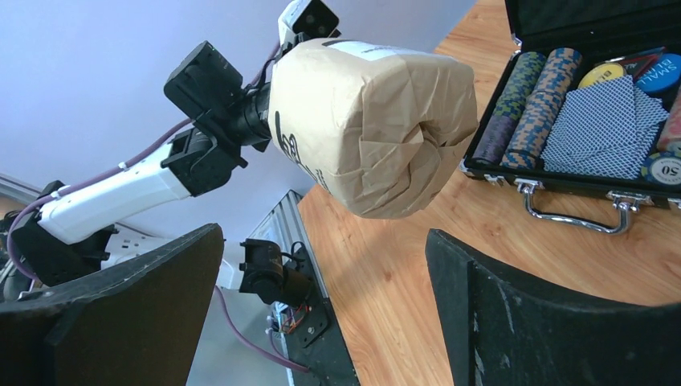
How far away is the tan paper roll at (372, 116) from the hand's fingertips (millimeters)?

~66mm.

